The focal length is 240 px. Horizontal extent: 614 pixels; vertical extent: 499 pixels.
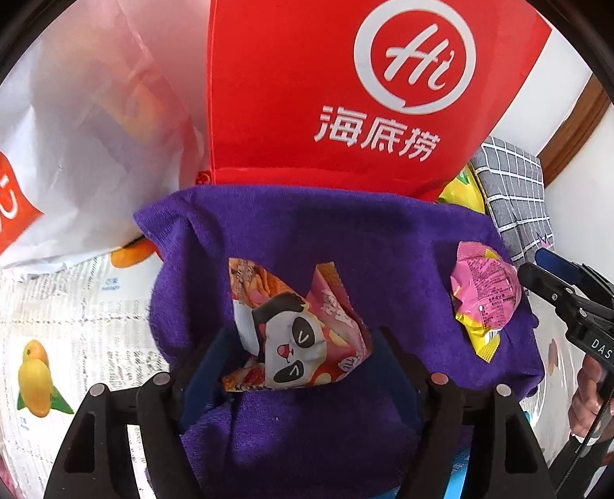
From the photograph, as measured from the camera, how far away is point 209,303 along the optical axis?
0.14m

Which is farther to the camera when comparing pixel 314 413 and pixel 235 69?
pixel 314 413

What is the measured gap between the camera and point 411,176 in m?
0.19

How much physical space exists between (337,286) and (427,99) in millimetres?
132

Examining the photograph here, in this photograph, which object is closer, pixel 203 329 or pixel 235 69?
pixel 235 69

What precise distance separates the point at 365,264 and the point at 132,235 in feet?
0.60

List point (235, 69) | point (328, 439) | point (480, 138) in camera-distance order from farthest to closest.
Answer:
point (480, 138) → point (328, 439) → point (235, 69)

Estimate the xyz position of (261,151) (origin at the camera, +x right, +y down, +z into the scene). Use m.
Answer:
(-0.029, -0.064, 0.148)

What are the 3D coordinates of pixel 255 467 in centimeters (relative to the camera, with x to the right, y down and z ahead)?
(-3.0, 12.7, 9.8)

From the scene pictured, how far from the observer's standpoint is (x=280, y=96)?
0.11m

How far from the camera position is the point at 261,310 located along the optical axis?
10.3 cm

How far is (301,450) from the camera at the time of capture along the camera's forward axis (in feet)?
0.36

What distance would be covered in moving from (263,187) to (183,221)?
6.0 centimetres

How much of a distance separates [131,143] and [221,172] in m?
0.07

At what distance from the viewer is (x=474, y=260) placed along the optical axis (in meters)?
0.16

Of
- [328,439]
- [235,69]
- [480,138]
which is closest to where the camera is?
[235,69]

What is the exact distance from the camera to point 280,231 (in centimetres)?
18.2

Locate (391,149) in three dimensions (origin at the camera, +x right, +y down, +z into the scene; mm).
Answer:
(62, -74, 161)

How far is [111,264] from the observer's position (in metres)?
0.14

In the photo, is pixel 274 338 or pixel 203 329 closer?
pixel 274 338

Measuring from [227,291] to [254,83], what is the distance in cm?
12.9

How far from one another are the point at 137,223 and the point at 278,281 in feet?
0.33

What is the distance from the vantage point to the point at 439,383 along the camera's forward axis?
2.55 inches
